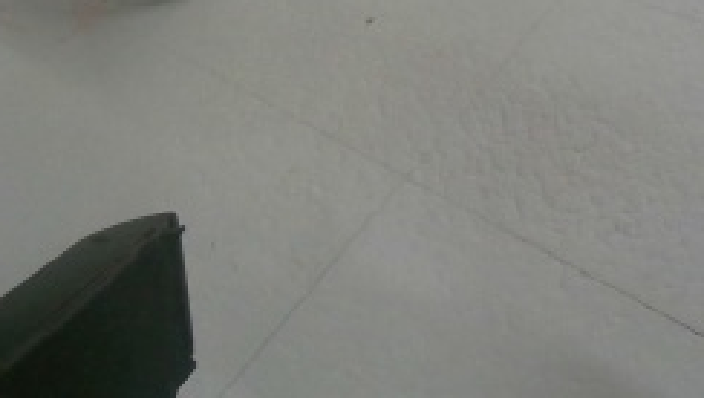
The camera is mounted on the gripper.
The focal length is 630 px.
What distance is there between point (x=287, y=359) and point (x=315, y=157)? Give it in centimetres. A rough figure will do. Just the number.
6

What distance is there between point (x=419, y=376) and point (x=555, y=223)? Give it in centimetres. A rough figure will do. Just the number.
5

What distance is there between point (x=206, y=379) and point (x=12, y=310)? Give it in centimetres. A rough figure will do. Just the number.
9

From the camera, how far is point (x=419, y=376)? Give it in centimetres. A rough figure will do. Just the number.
14

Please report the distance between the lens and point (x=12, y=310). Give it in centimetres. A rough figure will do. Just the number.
7

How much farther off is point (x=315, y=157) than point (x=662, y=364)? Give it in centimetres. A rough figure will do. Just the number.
6

